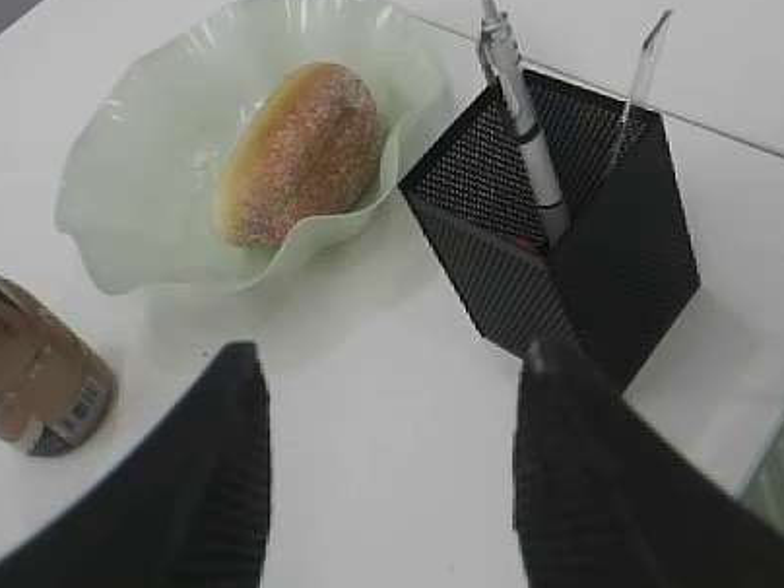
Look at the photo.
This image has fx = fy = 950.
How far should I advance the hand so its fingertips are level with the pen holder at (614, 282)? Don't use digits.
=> Twenty centimetres.
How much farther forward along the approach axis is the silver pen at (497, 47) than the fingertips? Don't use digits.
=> Twenty-five centimetres.
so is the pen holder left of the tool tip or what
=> Nope.
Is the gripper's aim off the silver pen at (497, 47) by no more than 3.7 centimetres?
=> Nope.
